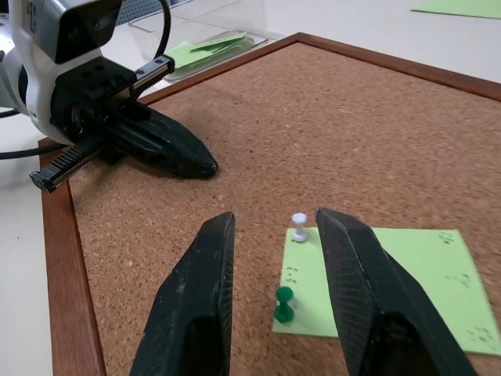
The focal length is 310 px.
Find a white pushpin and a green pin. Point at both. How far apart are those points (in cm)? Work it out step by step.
White pushpin: at (300, 234), depth ≈ 14.0 cm
Green pin: at (284, 313), depth ≈ 11.7 cm
Difference in the image plane ≈ 2.8 cm
Depth difference = 14.0 - 11.7 = 2.3 cm
Straight-line distance = sqrt(difference in the image plane^2 + depth difference^2) = sqrt(2.8^2 + 2.3^2) = 3.6 cm
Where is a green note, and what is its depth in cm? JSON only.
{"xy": [435, 256], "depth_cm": 12.4}
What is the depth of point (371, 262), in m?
0.069
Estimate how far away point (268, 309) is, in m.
0.123
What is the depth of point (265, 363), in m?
0.108
